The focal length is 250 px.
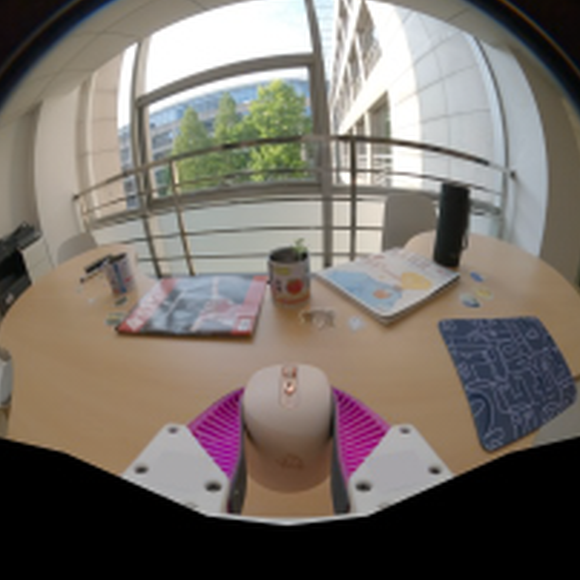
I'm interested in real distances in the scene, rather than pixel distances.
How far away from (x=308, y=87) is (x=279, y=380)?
1.85m

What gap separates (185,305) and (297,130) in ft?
5.00

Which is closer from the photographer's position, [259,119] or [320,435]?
[320,435]

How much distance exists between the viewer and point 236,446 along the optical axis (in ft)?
0.28

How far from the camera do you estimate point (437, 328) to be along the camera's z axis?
35.9 cm

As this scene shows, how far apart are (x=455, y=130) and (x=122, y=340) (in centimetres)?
320.7

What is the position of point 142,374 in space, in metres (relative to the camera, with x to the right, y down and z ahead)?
(-0.219, 0.124, 0.309)

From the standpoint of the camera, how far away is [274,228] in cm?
177.9

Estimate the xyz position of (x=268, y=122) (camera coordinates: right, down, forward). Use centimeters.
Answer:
(-14.4, -116.1, 144.5)

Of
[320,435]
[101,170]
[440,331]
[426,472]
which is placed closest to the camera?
[426,472]

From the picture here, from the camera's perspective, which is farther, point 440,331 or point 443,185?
point 443,185

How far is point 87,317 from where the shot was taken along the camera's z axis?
1.477 feet

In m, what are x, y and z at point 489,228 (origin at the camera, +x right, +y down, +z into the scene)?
(1.749, -0.558, 1.616)

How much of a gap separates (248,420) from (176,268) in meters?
2.28

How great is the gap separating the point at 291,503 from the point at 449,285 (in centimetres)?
51.2

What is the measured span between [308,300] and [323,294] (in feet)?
0.11

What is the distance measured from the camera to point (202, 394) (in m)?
0.28

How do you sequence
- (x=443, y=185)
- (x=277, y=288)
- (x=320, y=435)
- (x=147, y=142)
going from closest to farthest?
(x=320, y=435) < (x=277, y=288) < (x=443, y=185) < (x=147, y=142)

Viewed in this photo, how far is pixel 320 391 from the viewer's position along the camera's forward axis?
0.12 m

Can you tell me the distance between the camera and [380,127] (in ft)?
4.87

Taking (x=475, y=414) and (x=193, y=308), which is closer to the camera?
(x=475, y=414)

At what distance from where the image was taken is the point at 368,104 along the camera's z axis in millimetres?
1417

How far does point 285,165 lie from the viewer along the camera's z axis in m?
1.59
